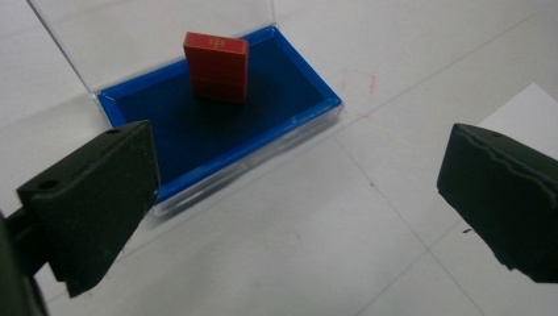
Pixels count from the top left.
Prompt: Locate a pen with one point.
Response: No pen in this image.

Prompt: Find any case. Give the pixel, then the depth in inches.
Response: (217, 124), 6.9 inches

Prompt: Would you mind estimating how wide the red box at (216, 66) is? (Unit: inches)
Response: 1.3 inches.

